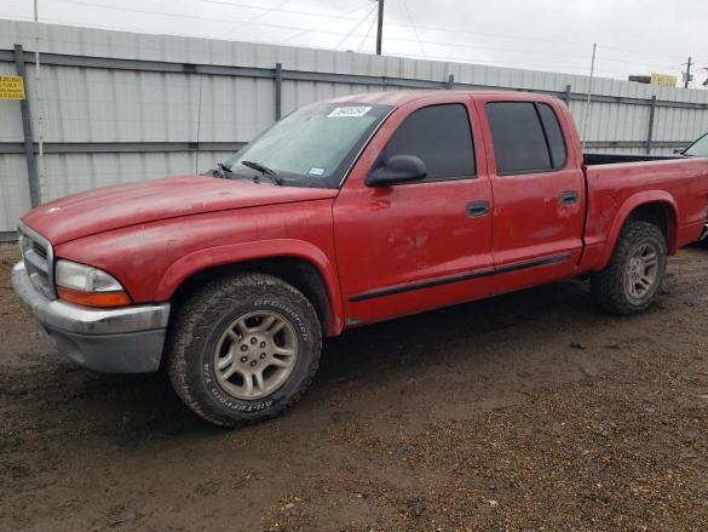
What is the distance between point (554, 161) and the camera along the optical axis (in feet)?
14.9

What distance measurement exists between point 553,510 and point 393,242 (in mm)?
1701

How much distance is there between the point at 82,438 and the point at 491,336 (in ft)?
9.76

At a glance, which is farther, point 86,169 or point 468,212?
point 86,169

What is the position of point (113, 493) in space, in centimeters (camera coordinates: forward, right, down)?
(277, -108, 102)

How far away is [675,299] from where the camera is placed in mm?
5815

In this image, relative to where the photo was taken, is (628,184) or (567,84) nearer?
(628,184)

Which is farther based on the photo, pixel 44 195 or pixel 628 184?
pixel 44 195

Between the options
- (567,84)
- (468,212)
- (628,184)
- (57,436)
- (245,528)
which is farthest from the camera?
(567,84)

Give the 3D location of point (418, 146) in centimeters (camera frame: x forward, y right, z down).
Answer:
(390, 40, -76)

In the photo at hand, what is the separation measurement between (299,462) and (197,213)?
1335 millimetres

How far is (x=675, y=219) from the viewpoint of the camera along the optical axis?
5366mm

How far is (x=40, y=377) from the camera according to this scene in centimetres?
401

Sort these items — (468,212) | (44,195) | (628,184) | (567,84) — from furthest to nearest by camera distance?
(567,84), (44,195), (628,184), (468,212)

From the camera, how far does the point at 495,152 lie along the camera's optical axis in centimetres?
421

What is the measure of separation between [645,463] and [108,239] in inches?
110

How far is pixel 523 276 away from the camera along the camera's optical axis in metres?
4.38

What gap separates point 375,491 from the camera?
9.00 feet

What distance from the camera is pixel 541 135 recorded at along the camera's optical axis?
14.9 feet

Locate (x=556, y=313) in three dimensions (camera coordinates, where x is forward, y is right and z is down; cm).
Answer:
(541, 178, 42)

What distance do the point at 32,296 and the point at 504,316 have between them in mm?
3613

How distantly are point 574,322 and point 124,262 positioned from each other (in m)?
3.72

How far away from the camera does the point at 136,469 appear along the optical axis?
2.96m
